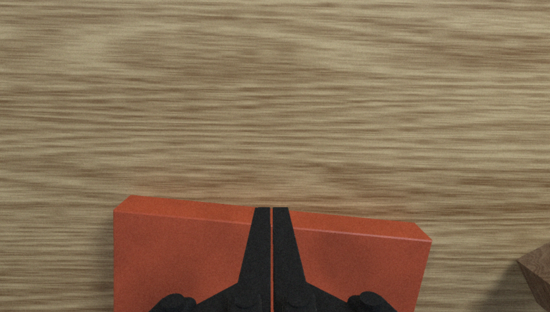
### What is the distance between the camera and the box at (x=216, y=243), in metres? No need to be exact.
0.18 m

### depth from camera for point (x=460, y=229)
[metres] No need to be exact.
0.21 m

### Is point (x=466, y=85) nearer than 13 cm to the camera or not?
no

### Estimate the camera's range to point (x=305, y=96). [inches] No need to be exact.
7 in

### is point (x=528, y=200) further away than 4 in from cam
yes

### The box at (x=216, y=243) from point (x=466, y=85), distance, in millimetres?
175 mm

